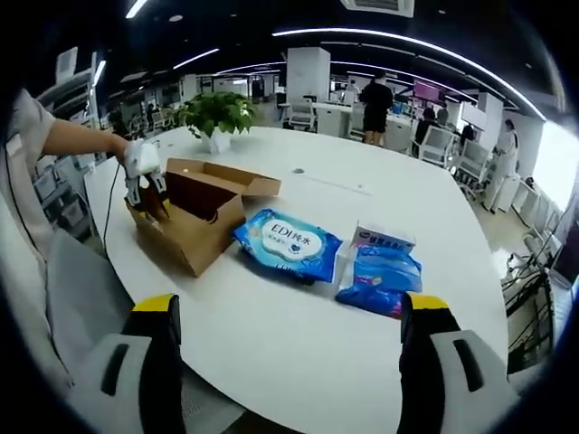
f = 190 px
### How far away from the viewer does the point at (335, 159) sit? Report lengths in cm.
roughly 75.1cm

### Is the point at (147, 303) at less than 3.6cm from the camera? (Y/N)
N

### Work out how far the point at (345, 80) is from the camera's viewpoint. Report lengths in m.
roughly 5.010m

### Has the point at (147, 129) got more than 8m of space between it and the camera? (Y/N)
N

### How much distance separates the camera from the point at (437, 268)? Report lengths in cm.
roughly 30.2cm

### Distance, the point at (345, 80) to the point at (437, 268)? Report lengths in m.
roughly 6.703m

